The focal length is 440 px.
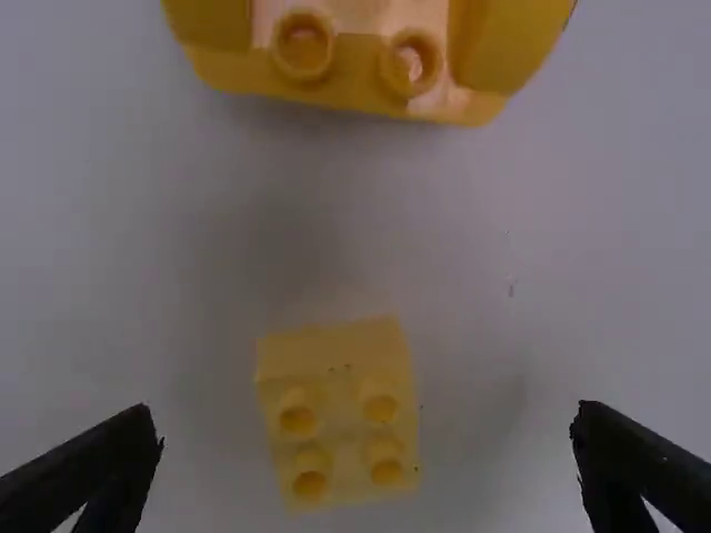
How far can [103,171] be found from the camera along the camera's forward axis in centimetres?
8.7

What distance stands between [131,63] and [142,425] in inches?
2.82

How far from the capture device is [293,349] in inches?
3.75

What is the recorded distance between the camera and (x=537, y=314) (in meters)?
0.111

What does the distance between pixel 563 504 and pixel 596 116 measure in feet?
0.379

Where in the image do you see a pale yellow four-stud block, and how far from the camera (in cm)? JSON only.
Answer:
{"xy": [340, 418], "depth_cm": 8.8}

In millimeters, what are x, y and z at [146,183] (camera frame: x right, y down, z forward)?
(-45, -18, 89)

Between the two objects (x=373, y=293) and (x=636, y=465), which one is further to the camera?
(x=373, y=293)

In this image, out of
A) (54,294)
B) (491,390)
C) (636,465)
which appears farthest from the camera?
(491,390)

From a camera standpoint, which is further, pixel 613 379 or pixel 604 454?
pixel 613 379

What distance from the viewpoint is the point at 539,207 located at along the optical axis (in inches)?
3.97

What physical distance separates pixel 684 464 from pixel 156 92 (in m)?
0.111

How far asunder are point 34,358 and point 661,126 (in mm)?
153

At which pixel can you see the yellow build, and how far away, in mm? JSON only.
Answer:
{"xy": [378, 72], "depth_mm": 70}

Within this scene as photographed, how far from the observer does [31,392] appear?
0.101 m

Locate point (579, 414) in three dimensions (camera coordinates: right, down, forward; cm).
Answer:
(4.7, 3.1, 9.3)

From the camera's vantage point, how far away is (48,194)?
0.087 m

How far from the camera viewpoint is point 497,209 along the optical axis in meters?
0.100

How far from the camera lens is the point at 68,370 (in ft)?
0.330
